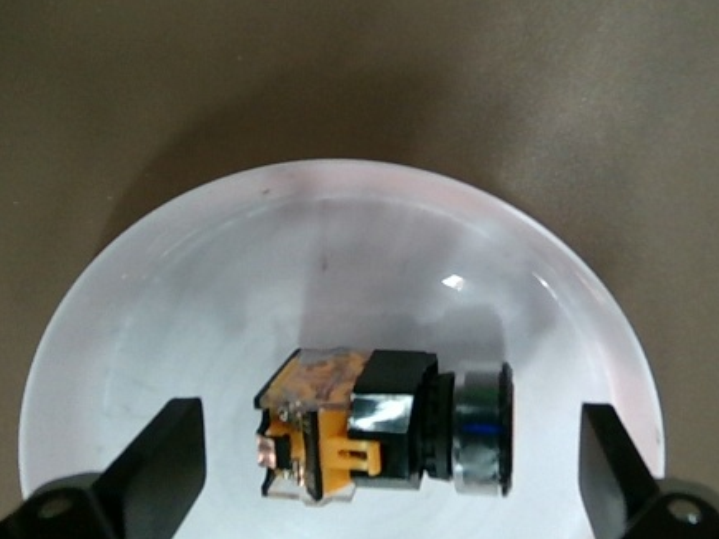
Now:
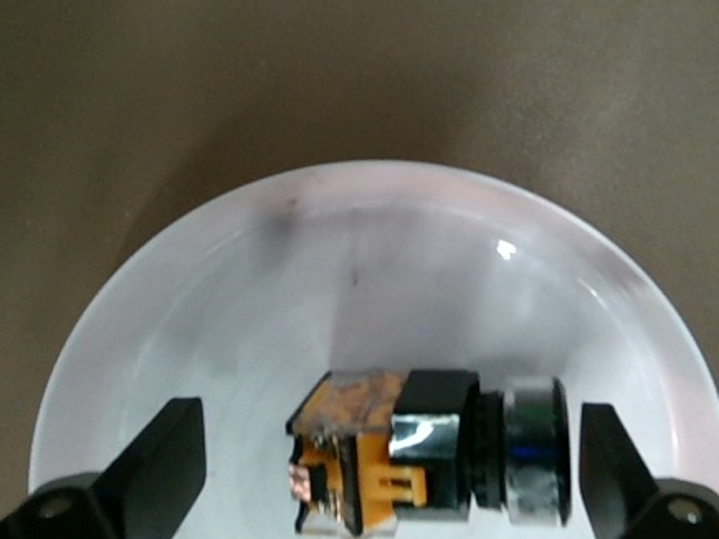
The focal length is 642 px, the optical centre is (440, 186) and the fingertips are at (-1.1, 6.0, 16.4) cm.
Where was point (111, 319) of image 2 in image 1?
[94, 298]
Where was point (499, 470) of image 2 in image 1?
[448, 445]
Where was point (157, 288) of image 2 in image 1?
[138, 269]
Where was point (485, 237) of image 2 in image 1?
[446, 231]
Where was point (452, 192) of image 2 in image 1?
[417, 189]
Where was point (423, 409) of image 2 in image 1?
[380, 388]
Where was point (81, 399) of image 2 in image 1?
[66, 370]
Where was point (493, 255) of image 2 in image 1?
[454, 247]
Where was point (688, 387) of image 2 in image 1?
[629, 375]
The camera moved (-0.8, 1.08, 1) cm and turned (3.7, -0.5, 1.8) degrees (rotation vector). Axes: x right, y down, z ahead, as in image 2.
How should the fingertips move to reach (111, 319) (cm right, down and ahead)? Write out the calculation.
In image 1: (94, 298)
Lens distortion: small
Corrected for the turn = (94, 298) rotated by (-3.7, 0.5, -1.8) degrees = (101, 352)
Parallax in y = 352 - 319 = 33 px
Pixels from centre = 352 - 186 = 166 px
Depth = (focal length * move down - pixels from centre * move ahead) / parallax = (642 * 1.08 - 166 * 1) / 33 = (693.36 - 166) / 33 = 527.36 / 33 = 16.0 cm
Right of the camera = (x - centre x) * depth / focal length = (111 - 440) * 16.0 / 642 = -8.2 cm
Down from the camera = (y - centre y) * depth / focal length = (319 - 186) * 16.0 / 642 = 3.3 cm
Offset = (right, down, depth) - fingertips = (-8.2, 3.3, 16.0) - (-1.1, 6.0, 16.4) = (-7.1, -2.7, -0.4) cm
Between the fingers? no
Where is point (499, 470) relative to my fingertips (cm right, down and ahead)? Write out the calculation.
In image 1: (448, 445)
Lens distortion: small
Corrected for the turn = (448, 445) rotated by (-3.7, 0.5, -1.8) degrees = (463, 494)
Parallax in x = 463 - 499 = -36 px
Pixels from centre = 463 - 440 = 23 px
Depth = (focal length * move right - pixels from centre * move ahead) / parallax = (642 * (-0.8) - 23 * 1) / (-36) = (-513.6 - 23) / (-36) = -536.6 / (-36) = 14.9 cm
Right of the camera = (x - centre x) * depth / focal length = (499 - 440) * 14.9 / 642 = 1.4 cm
Down from the camera = (y - centre y) * depth / focal length = (470 - 186) * 14.9 / 642 = 6.6 cm
Offset = (right, down, depth) - fingertips = (1.4, 6.6, 14.9) - (-1.1, 6.0, 16.4) = (2.5, 0.6, -1.5) cm
Between the fingers? maybe
